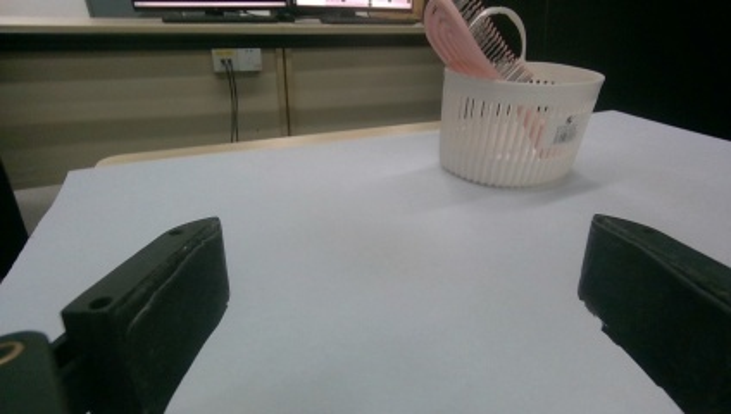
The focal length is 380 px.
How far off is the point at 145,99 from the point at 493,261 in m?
1.369

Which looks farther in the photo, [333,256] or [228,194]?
[228,194]

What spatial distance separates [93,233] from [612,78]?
163.1 centimetres

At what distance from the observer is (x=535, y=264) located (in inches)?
10.29

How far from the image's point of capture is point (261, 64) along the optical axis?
136.7 centimetres

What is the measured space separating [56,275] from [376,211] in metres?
0.227

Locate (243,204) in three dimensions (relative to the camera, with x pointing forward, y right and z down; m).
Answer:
(0.325, -0.106, -0.002)

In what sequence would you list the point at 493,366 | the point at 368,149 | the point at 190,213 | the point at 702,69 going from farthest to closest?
the point at 702,69
the point at 368,149
the point at 190,213
the point at 493,366

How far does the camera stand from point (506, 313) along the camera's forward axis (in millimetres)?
220

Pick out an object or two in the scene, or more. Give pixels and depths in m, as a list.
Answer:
- basket (516, 121): 0.327 m

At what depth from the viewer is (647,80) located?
124.8 centimetres

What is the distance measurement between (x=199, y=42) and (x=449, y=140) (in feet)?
3.902

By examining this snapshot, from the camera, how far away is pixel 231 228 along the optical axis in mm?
290

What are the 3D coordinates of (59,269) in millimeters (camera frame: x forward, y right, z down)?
(242, -200, 41)

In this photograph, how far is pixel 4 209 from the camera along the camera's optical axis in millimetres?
809

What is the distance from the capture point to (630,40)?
128.6 centimetres

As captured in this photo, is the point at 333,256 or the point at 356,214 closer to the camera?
the point at 333,256

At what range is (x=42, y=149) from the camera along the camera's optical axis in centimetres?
119.9
